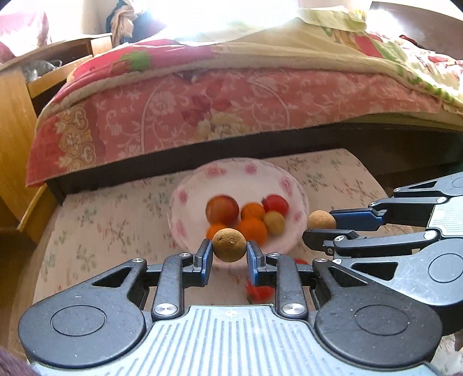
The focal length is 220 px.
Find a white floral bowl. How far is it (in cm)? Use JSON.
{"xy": [231, 176], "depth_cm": 33.4}
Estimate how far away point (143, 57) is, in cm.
25.8
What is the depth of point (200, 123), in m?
0.33
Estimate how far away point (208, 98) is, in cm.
31.2
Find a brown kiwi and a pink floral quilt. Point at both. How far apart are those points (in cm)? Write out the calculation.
Brown kiwi: at (229, 244), depth ≈ 13.9 cm
Pink floral quilt: at (202, 101), depth ≈ 31.3 cm
Gap in the image plane ≈ 18.3 cm
Depth gap = 31.3 − 13.9 = 17.4 cm
Distance = √(gap in the image plane² + depth gap²) = √(18.3² + 17.4²) = 25.3 cm
